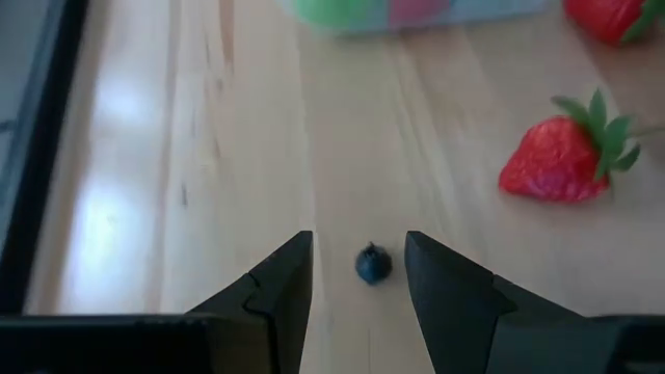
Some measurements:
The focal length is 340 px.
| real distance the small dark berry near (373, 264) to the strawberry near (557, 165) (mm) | 76 |
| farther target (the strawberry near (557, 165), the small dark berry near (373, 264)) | small dark berry |
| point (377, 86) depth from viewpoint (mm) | 175 |
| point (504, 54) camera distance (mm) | 160 |
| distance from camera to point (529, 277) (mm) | 127 |
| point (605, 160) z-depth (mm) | 112 |
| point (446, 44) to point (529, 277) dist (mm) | 118 |
